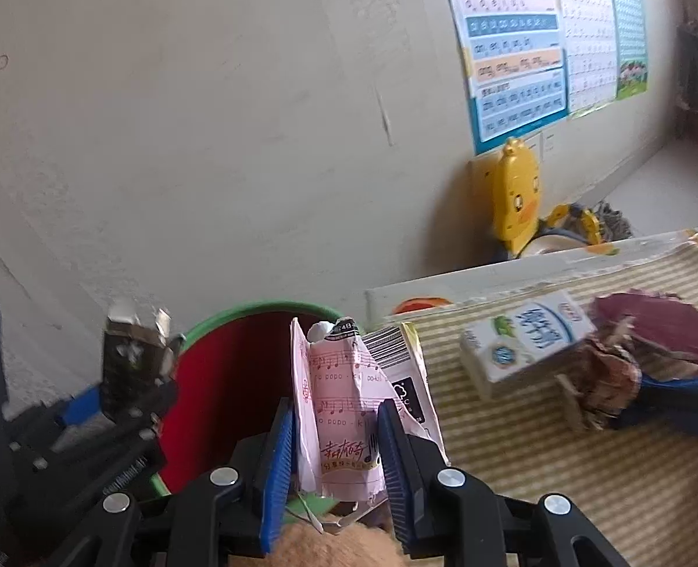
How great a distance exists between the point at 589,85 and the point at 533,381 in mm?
967

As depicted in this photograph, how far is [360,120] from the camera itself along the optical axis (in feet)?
1.660

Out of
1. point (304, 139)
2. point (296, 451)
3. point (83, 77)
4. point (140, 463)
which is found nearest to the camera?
point (296, 451)

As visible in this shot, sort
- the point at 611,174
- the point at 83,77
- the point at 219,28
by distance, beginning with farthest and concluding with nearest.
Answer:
the point at 611,174 → the point at 219,28 → the point at 83,77

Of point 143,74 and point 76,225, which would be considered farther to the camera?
point 76,225

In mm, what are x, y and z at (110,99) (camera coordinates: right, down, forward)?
(-277, -230, 313)

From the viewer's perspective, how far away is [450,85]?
54.4 cm

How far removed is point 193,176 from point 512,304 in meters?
0.409

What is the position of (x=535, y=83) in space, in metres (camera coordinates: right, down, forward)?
(0.418, -0.463, 0.634)

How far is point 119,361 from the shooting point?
190 millimetres

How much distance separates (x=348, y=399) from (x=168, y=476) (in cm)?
27.5

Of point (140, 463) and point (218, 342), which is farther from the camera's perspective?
point (218, 342)

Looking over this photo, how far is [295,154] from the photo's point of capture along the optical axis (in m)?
0.485

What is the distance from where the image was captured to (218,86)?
378mm

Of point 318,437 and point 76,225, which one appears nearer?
point 318,437

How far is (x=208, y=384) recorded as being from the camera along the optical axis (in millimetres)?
383

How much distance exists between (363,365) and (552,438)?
20.2 centimetres

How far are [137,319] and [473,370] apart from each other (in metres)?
0.247

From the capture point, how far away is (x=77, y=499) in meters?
0.088

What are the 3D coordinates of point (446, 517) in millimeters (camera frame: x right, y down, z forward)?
(21, 49, 62)

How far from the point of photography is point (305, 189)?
0.524 meters

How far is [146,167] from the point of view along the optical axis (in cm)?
38.4

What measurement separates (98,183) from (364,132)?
1.267 ft
